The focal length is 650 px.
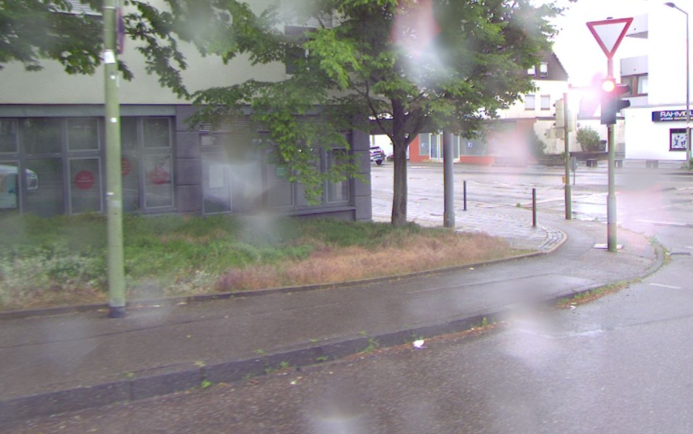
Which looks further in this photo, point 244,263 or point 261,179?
point 261,179

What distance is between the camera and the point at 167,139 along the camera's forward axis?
1234 cm

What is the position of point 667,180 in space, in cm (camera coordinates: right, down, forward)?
(1317, -145, 2678)

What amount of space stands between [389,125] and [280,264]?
4.54 metres

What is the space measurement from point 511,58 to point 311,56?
154 inches

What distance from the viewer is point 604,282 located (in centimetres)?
872

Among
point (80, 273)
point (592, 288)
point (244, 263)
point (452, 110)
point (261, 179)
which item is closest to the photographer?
point (80, 273)

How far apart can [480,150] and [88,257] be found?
154 ft

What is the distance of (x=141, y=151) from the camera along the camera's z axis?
12.3m

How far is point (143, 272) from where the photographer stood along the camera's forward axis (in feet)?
22.7

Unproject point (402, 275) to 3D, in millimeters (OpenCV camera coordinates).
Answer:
(705, 705, 8294)

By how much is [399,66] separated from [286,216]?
14.0 ft

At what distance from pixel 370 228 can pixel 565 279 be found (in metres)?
3.95

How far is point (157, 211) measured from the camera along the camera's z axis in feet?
39.6

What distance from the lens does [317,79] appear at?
30.6ft

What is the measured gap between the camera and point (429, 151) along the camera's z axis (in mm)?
56388

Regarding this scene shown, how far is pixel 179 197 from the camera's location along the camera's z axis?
12494mm

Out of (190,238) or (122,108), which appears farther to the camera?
(122,108)

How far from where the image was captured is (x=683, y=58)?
42.0m

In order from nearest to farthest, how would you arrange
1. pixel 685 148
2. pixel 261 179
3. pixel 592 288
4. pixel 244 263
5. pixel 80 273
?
pixel 80 273, pixel 244 263, pixel 592 288, pixel 261 179, pixel 685 148

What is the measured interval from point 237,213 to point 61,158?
3.25 metres

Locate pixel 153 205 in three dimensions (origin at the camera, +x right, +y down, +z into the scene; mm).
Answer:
(-3692, -220, 12304)

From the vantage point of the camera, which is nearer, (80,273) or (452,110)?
(80,273)
